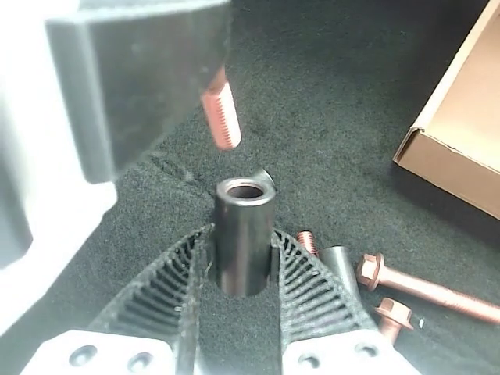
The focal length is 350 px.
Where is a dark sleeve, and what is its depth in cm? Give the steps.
Location: (246, 223)
Edges: (240, 297), (245, 177)
Span in the image = √((245 - 240)² + (297 - 177)²) = 120 px
Actual span ≈ 4.0 cm
Distance from the camera = focal length · actual span / span in the image = 350 · 4.0 / 120 = 11.7 cm
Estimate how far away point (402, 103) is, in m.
0.251
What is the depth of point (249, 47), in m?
0.278
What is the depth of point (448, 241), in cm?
21.3
